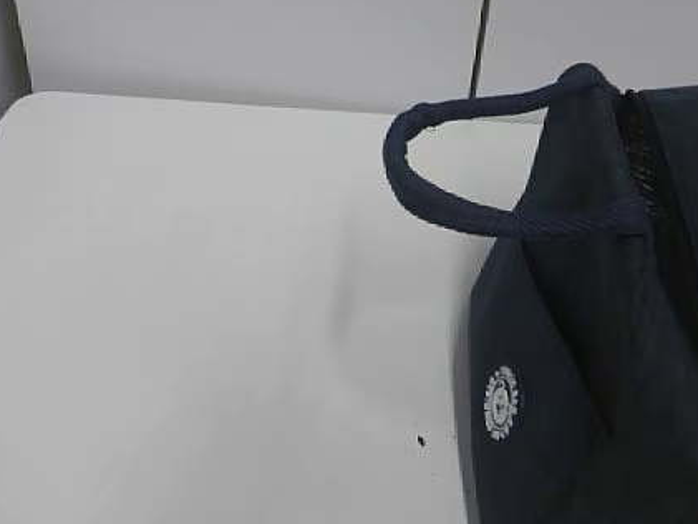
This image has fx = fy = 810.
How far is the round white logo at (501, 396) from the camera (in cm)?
42.2
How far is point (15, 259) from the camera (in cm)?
58.4
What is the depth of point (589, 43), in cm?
73.1
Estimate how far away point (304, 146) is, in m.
0.677
